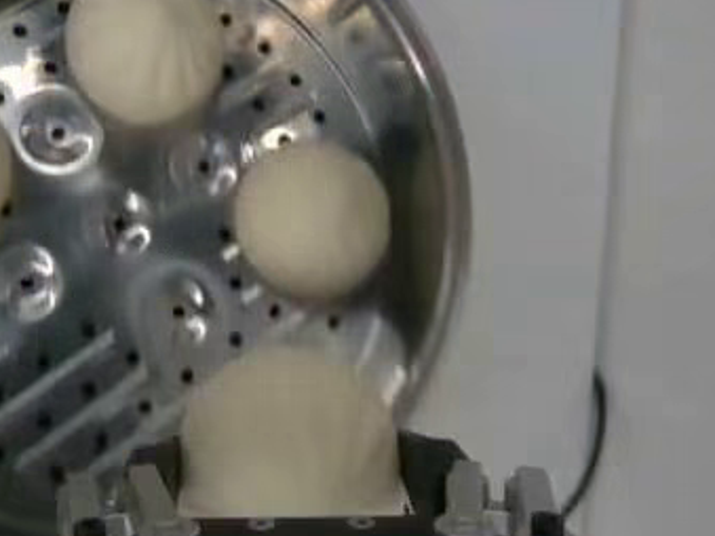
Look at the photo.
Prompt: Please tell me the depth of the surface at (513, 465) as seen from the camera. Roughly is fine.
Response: 54 cm

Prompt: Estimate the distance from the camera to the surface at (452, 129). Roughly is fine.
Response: 31 cm

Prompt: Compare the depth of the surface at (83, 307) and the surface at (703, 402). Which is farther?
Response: The surface at (703, 402)

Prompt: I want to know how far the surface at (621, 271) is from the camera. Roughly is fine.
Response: 59 cm

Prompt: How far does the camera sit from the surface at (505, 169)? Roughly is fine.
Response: 57 cm

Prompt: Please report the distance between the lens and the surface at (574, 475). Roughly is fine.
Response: 55 cm

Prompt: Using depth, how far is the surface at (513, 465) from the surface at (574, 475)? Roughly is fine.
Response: 5 cm

